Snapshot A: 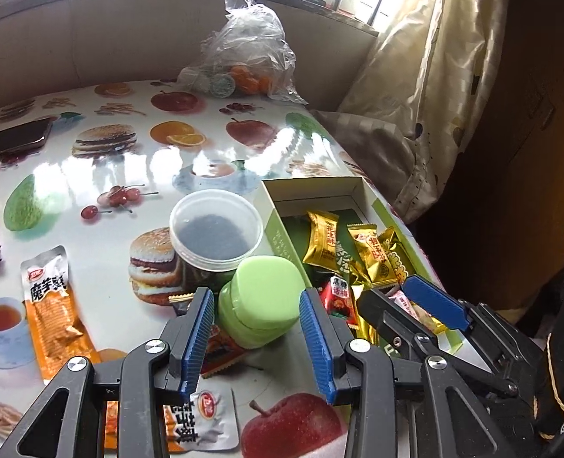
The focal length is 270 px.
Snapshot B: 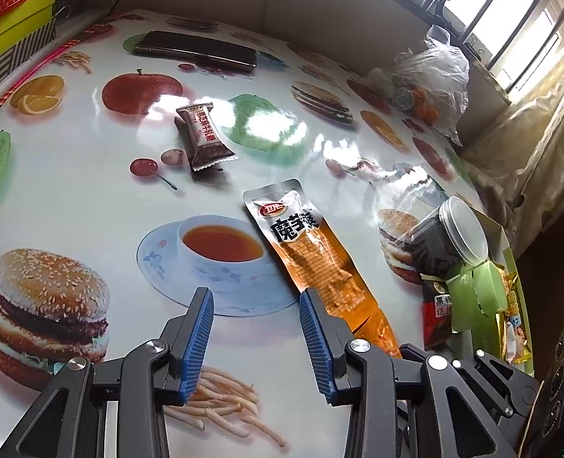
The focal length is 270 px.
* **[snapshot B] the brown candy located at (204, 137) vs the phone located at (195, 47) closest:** The brown candy.
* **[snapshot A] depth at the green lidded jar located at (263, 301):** 15.9 centimeters.
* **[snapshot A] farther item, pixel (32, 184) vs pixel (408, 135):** Pixel (408, 135).
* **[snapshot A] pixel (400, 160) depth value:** 64.2 centimeters.
